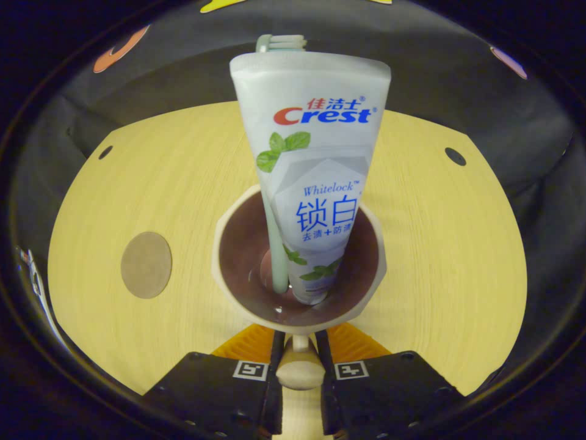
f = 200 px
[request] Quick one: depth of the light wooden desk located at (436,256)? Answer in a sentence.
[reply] The light wooden desk located at (436,256) sits 18.0 cm from the camera.
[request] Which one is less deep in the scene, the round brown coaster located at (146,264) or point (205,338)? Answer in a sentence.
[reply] Between the round brown coaster located at (146,264) and point (205,338), the one that comes first in depth is point (205,338).
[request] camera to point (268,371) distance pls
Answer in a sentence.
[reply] In this image, the depth of point (268,371) is roughly 5.9 cm.
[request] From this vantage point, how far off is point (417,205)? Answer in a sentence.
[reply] The range from the camera to point (417,205) is 21.2 cm.
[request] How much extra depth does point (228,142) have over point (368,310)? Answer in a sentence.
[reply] Point (228,142) is farther from the camera than point (368,310) by 11.0 cm.
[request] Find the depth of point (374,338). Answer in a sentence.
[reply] The distance between the camera and point (374,338) comes out to 14.6 cm.
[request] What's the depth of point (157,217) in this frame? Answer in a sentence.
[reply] In camera coordinates, point (157,217) has a depth of 21.2 cm.
